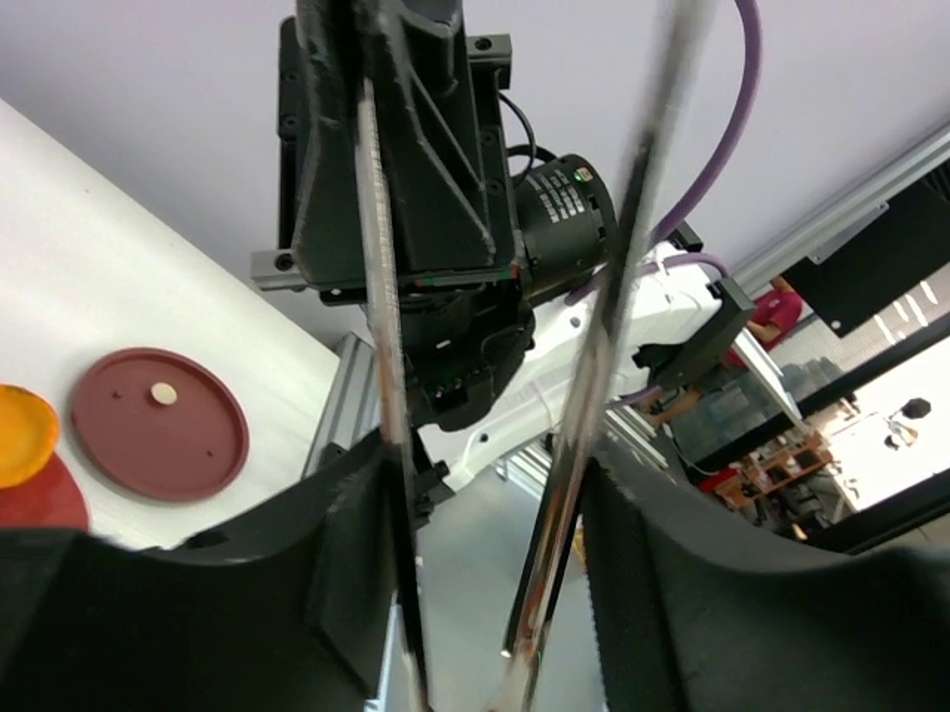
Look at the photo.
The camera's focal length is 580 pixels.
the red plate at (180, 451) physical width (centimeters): 14.3
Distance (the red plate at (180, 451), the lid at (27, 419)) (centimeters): 13.5
